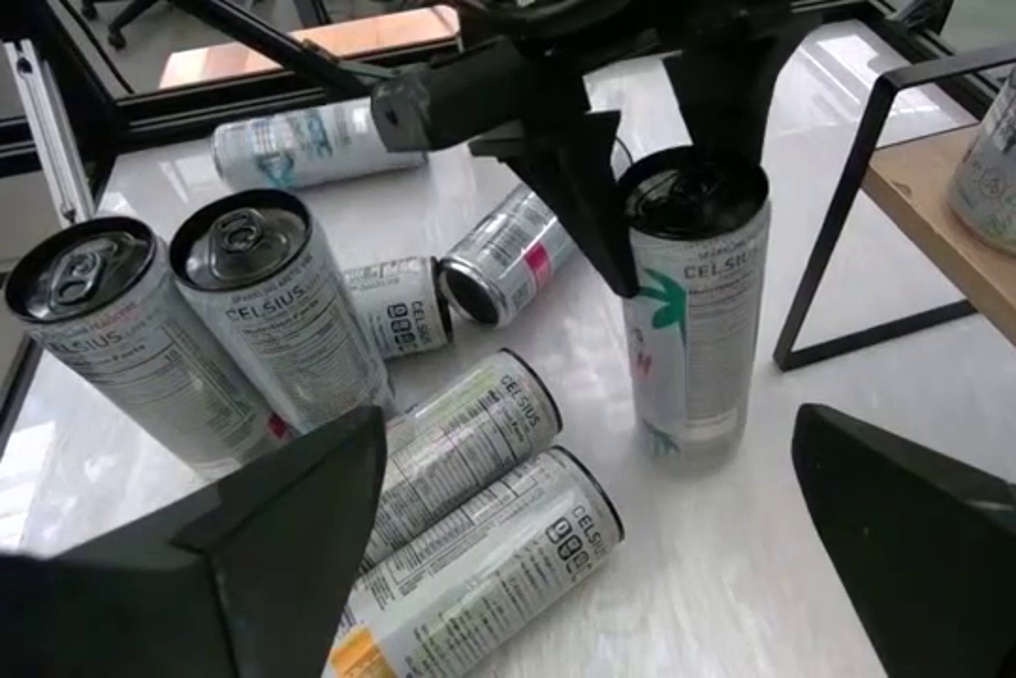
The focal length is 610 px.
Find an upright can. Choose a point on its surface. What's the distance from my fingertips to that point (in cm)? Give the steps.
Where the fingertips would meet: at (592, 443), depth ≈ 10.9 cm
Upright can: at (695, 300), depth ≈ 22.4 cm
Forward = object depth - fingertip depth = 22.4 - 10.9 = 11.5 cm
Right of the fingertips ≈ 4.9 cm
Down from the fingertips ≈ -3.3 cm
Distance = √(forward² + right² + down²) = √(11.5² + 4.9² + (-3.3)²) = 12.9 cm
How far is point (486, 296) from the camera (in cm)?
35.5
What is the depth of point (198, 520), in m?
0.066
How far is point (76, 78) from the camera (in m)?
0.496
